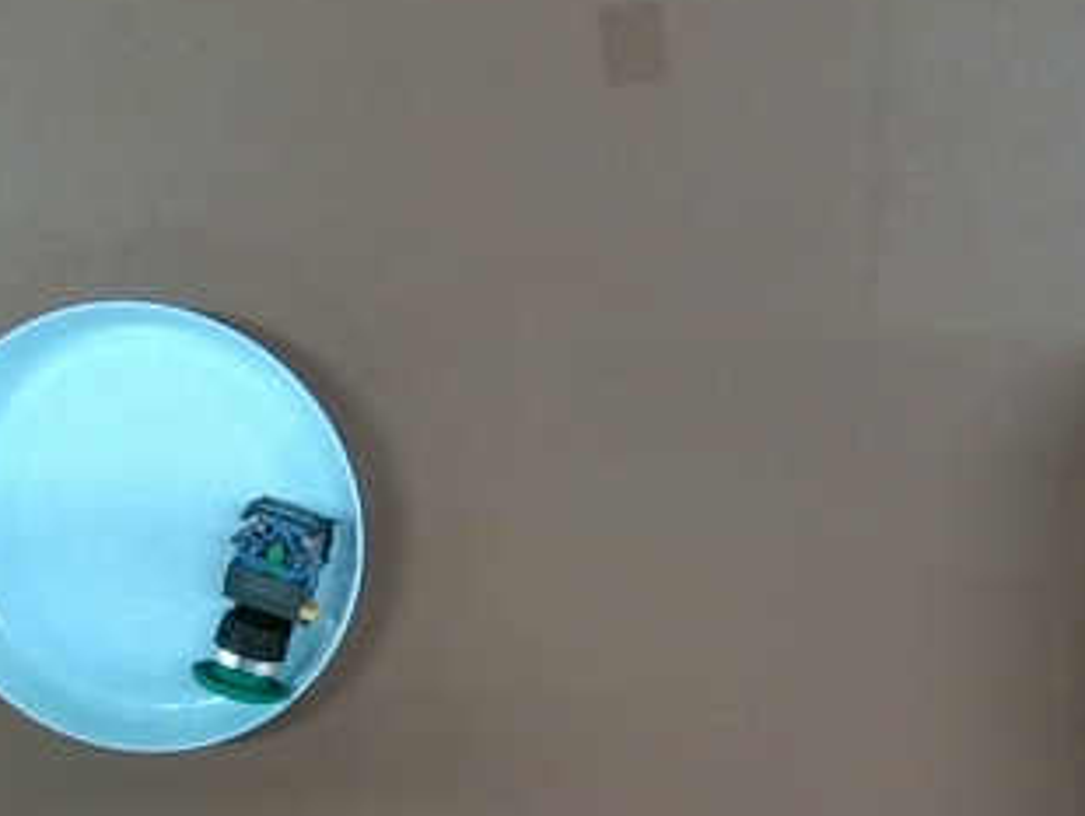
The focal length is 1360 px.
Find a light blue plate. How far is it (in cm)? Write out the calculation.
Position in the image: (92, 464)
Endpoints: (138, 302), (138, 751)
Span in the image = 751 − 302 = 449 px
Real span ≈ 18.5 cm
Depth = focal length × real span ÷ span in the image = 1360 × 18.5 ÷ 449 = 56.0 cm
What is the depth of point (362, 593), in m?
0.565
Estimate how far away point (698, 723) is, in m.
0.569
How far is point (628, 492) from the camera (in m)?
0.551
